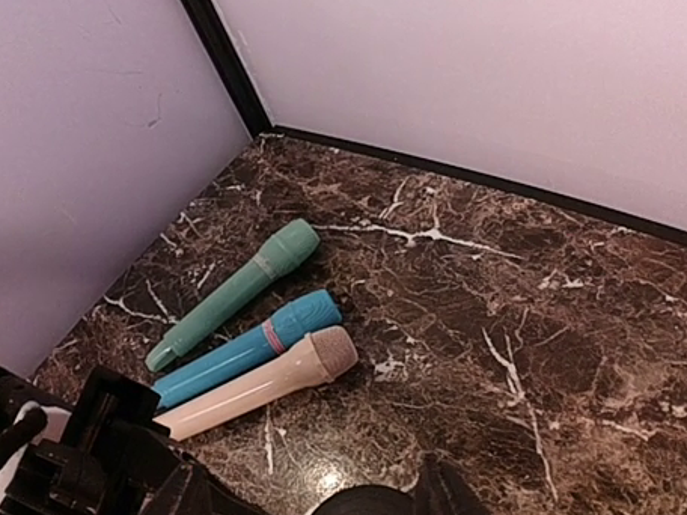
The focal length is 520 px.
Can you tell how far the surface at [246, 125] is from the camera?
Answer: 81.0cm or so.
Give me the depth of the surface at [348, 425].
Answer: Around 44.1cm.
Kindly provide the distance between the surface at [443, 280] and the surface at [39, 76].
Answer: Approximately 53.3cm.
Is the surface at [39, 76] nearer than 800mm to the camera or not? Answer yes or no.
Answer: Yes.
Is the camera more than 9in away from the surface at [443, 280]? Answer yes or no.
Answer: Yes.
